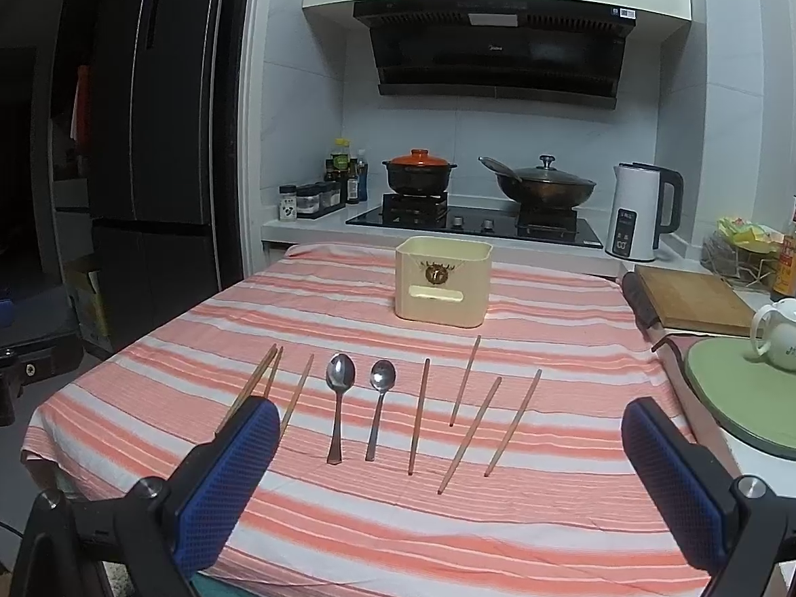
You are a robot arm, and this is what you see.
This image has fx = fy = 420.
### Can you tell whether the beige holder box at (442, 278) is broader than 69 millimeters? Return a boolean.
true

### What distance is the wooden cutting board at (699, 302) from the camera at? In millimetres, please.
672

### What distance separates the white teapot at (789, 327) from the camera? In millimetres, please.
424

